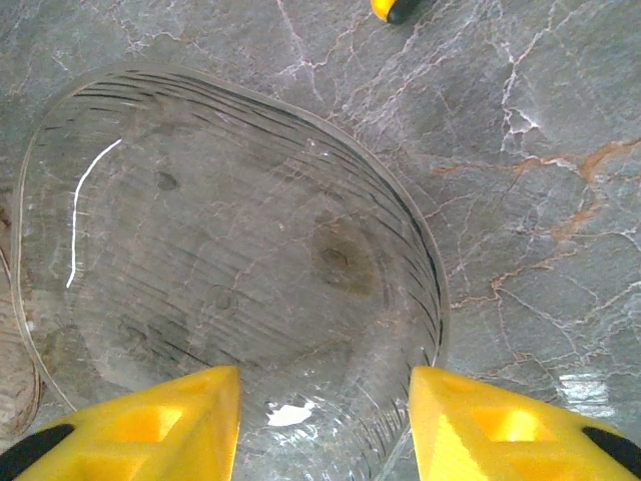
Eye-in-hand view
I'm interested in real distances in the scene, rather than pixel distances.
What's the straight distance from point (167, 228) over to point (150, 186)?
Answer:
0.016 metres
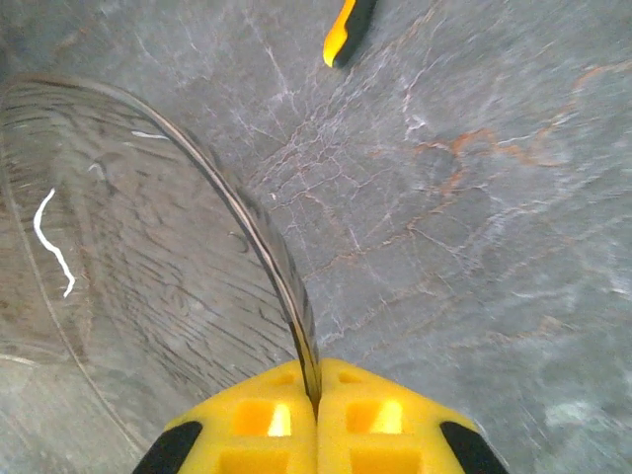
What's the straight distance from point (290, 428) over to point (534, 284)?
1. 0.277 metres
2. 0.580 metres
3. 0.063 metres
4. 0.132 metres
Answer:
4
